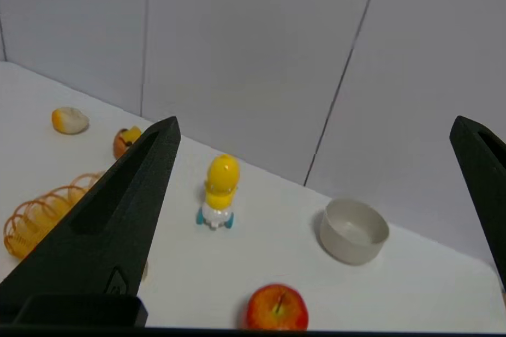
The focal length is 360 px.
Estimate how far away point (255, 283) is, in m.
0.512
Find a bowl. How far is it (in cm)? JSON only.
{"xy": [354, 228], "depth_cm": 64.7}
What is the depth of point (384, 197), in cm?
68.5
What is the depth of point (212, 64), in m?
0.673
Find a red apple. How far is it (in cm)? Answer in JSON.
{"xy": [277, 310], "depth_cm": 40.5}
